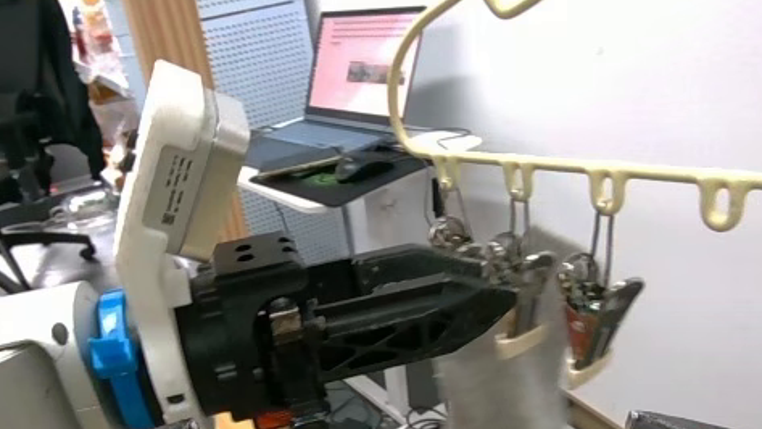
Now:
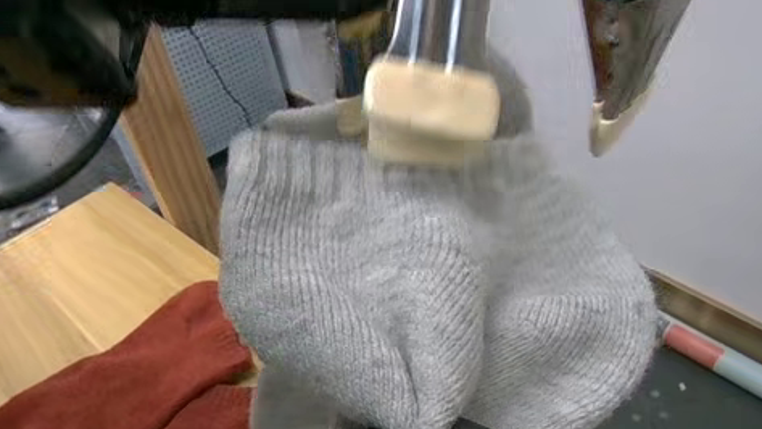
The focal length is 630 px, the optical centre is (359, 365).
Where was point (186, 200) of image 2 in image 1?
hidden
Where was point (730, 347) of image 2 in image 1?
out of view
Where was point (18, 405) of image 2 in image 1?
out of view
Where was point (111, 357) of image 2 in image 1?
out of view
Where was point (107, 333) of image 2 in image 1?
out of view
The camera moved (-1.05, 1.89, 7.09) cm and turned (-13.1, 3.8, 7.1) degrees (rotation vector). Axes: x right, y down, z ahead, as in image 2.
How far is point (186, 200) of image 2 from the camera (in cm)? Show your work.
Same point in image 1: hidden, so can't triangulate
Depth: about 47.0 cm
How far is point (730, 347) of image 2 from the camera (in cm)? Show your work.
Same point in image 1: out of view, so can't triangulate
Depth: about 108.9 cm
